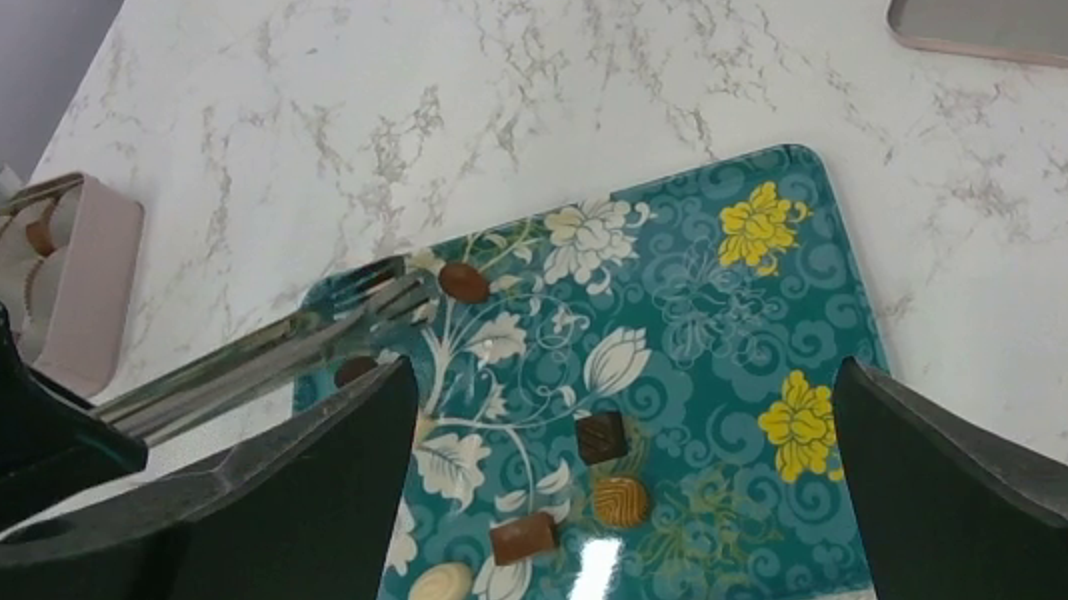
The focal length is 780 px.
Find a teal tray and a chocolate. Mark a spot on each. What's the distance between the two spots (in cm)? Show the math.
Teal tray: at (695, 303), depth ≈ 48.1 cm
Chocolate: at (601, 433), depth ≈ 44.9 cm
Offset in the image plane ≈ 9.3 cm
Depth offset = 48.1 - 44.9 = 3.2 cm
Total distance = √(offset in the image plane² + depth offset²) = √(9.3² + 3.2²) = 9.8 cm
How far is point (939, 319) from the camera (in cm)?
43.8
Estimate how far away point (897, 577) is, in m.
0.115
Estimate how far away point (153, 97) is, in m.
0.743
